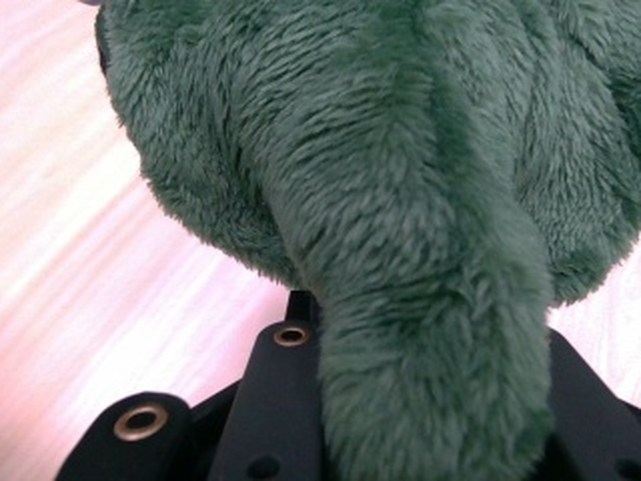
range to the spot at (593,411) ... 61 mm
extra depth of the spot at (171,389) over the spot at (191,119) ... 148 mm
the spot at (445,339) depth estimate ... 59 mm
